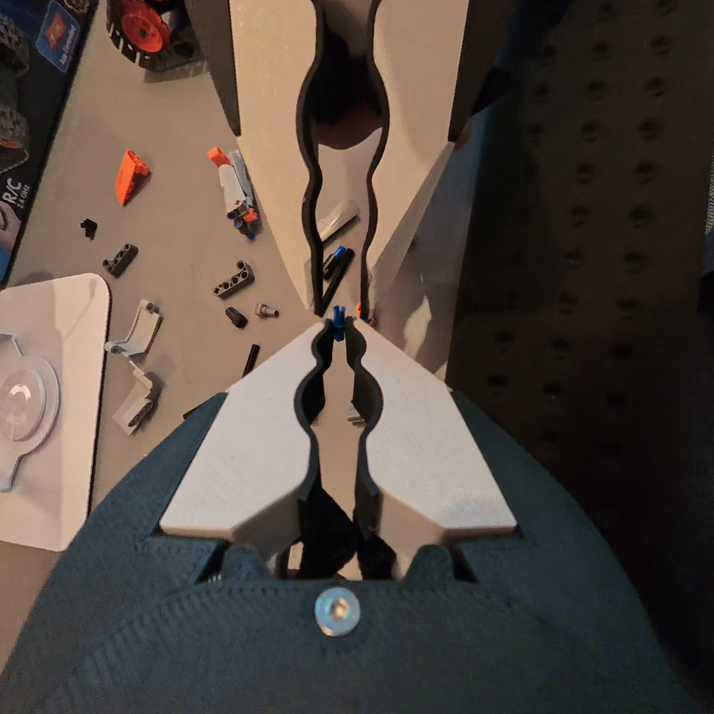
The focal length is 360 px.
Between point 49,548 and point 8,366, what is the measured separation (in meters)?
0.167

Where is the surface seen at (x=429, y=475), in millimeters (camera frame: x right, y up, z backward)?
(14, -24, -73)

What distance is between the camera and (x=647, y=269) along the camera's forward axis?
0.166 metres

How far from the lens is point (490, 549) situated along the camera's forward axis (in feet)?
0.200

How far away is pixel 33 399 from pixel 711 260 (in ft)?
1.496

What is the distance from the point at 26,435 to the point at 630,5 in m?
0.484

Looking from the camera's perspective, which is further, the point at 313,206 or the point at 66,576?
the point at 313,206

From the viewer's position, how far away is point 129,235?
0.987 ft

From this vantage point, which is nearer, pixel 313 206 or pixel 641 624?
pixel 641 624

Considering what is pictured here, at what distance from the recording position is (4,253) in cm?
33.9

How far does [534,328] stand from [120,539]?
0.175 m

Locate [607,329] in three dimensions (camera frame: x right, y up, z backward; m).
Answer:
(0.111, 0.012, -0.166)

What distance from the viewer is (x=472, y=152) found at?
22.0 cm

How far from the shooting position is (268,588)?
0.166 feet

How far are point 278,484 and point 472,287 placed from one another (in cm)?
15.4

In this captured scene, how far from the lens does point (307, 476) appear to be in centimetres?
7.2

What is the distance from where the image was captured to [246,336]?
0.249 meters

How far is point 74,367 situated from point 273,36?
30.3 centimetres

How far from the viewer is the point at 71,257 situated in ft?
1.052

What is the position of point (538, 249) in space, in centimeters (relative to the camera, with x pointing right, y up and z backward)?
(8.8, 5.2, -18.0)
